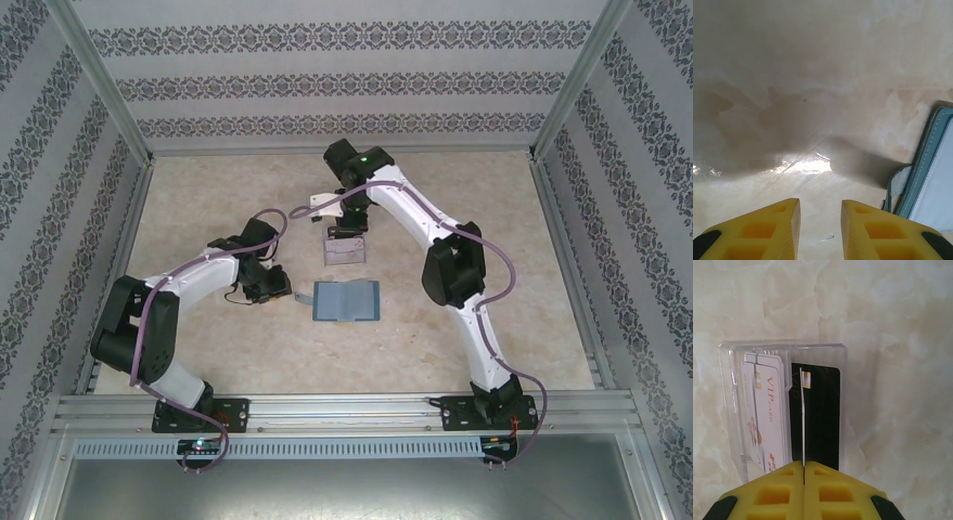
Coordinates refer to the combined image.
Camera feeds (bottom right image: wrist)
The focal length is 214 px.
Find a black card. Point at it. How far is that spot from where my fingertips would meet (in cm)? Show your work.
Where the fingertips would meet: pixel (805, 472), depth ≈ 9.3 cm
Black card: pixel (822, 417), depth ≈ 13.5 cm
Ahead = object depth - fingertip depth = 13.5 - 9.3 = 4.2 cm
Right of the fingertips ≈ 1.1 cm
Down from the fingertips ≈ -2.0 cm
Distance = √(ahead² + right² + down²) = √(4.2² + 1.1² + (-2.0)²) = 4.8 cm
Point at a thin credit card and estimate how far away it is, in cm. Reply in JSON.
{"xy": [802, 417], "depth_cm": 13.0}
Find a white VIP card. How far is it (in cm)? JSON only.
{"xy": [765, 417], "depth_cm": 14.8}
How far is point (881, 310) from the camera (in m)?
0.18
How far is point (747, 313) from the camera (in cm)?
16.4
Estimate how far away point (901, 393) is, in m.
0.20
